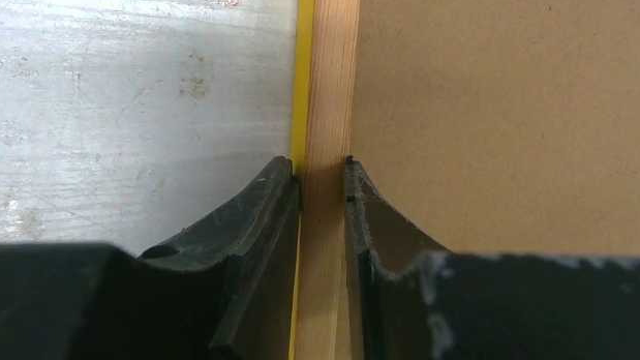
fingertip distance (the wood strip seen at [323, 184]): 0.6 cm
